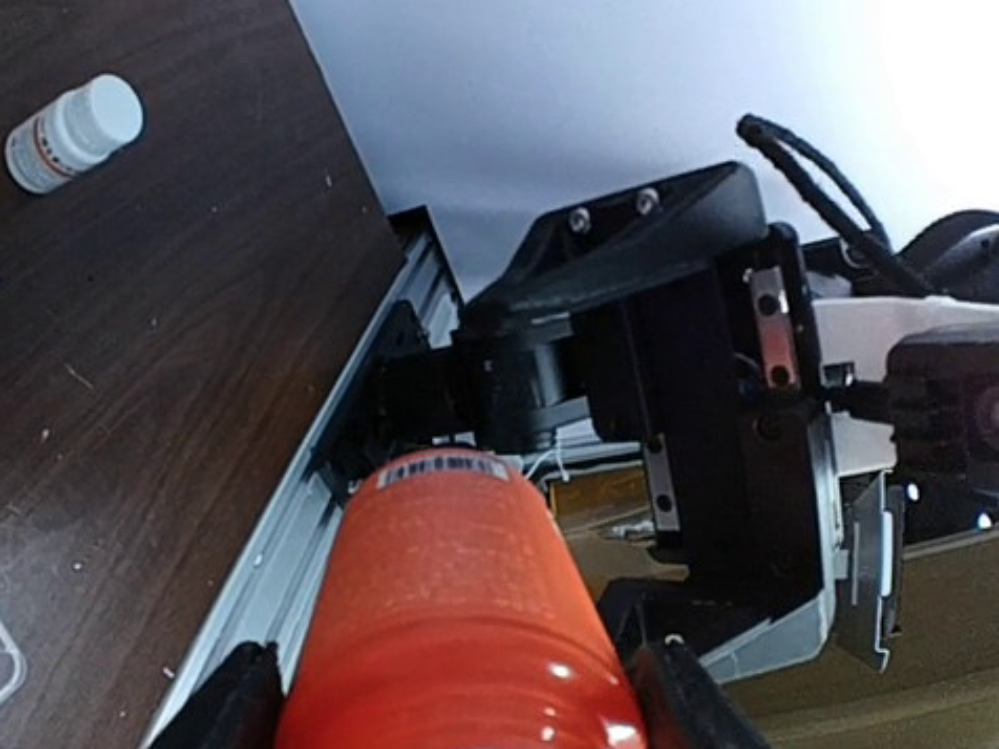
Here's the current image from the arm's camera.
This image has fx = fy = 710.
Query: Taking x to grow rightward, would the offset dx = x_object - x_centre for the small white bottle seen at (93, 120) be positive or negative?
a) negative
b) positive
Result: a)
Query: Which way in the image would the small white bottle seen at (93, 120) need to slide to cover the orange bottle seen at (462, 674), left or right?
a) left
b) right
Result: b)
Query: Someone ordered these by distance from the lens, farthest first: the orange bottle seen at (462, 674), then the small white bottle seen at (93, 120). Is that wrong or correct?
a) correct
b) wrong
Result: b)
